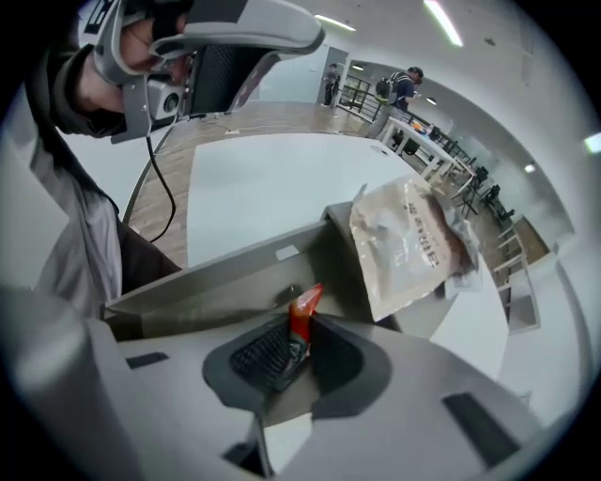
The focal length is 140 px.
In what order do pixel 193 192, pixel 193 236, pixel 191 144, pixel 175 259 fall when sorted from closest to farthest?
1. pixel 193 236
2. pixel 193 192
3. pixel 175 259
4. pixel 191 144

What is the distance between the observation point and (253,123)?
6.881 feet

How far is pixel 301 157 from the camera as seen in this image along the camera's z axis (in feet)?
0.837

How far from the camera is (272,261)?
0.400ft

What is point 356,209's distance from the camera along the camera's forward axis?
0.098 metres

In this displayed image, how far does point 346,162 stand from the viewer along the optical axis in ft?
0.910

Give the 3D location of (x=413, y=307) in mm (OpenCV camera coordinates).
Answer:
(68, 39, 69)

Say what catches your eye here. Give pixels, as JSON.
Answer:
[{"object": "small red packet", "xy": [303, 307]}, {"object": "beige packet", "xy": [413, 239]}]

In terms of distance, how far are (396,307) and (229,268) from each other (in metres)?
0.113

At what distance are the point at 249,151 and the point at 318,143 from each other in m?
0.172

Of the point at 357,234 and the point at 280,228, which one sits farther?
the point at 280,228

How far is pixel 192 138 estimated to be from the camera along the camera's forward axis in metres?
1.630

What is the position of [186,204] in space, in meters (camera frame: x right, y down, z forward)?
(-1.034, -0.353, 1.038)

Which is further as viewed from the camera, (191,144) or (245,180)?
(191,144)

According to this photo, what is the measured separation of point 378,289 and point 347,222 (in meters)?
0.048

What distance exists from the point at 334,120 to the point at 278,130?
6.330 ft

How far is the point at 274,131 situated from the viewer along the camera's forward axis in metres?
2.002

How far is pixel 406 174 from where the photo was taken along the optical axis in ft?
1.054
